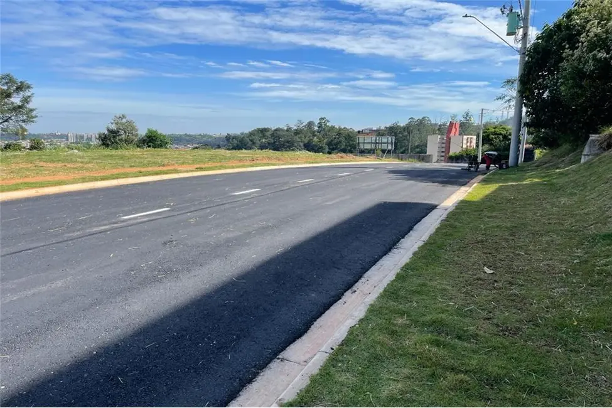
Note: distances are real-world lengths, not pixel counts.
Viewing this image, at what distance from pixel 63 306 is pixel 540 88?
22.1 meters

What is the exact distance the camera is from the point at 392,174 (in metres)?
20.4

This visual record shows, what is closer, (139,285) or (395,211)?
(139,285)

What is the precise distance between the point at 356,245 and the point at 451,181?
11.5m

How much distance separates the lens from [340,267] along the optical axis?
5.48 metres

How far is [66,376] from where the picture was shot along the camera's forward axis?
2965 millimetres

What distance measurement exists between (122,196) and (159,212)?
3.41 metres

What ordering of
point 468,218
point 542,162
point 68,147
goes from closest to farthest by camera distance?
1. point 468,218
2. point 542,162
3. point 68,147

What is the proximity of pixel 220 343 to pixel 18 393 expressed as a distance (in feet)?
4.69

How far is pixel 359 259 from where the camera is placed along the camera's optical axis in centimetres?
587

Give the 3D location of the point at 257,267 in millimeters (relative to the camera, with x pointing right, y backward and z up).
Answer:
(-668, -5441, -861)

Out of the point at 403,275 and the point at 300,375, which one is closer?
the point at 300,375

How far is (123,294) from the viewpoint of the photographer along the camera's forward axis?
14.7 feet

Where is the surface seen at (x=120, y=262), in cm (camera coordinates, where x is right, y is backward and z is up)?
(-260, -559, -82)

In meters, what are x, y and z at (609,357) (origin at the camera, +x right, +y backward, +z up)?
(2.23, -2.93, -1.13)

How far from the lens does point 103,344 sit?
11.2 feet

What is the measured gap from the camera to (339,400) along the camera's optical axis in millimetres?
2555

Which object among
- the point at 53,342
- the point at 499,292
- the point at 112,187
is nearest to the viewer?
the point at 53,342

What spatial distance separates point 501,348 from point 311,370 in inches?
59.0

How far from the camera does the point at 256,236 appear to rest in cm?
713

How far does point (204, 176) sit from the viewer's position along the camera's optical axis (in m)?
18.8

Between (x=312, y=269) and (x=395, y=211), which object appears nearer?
(x=312, y=269)

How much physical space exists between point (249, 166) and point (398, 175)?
9259 mm
